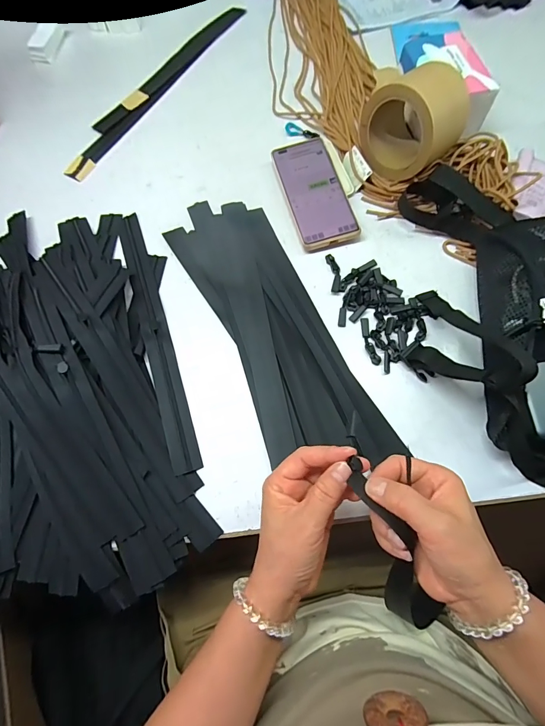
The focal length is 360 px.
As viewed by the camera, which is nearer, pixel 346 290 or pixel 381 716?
pixel 381 716

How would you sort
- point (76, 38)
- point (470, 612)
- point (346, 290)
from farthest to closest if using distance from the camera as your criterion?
1. point (76, 38)
2. point (346, 290)
3. point (470, 612)

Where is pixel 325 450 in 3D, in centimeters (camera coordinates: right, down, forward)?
(4.3, 7.1, 28.6)

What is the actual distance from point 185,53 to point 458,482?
747 millimetres

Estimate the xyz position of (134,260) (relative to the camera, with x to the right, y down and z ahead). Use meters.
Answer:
(-0.178, -0.132, 0.466)

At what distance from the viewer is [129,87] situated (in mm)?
588

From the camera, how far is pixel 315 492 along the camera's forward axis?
0.273 m

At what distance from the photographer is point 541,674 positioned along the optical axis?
238mm

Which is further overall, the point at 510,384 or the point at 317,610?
the point at 317,610

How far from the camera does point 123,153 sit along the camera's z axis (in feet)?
1.756

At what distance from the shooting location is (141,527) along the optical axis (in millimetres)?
347

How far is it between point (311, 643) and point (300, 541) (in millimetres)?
140

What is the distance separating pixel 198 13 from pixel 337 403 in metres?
0.717

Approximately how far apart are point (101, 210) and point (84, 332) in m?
0.218

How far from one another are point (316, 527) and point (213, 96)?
630 mm

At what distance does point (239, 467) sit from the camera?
38.0 cm

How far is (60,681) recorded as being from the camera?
26.04 inches

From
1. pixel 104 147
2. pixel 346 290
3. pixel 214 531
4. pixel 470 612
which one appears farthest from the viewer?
pixel 104 147

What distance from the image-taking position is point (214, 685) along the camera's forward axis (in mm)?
253

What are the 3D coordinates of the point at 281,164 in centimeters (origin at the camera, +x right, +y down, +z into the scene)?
(1.3, -27.0, 49.1)

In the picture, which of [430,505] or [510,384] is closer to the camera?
[430,505]

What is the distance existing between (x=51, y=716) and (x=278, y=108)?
3.657 ft

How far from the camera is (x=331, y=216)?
46.0 centimetres
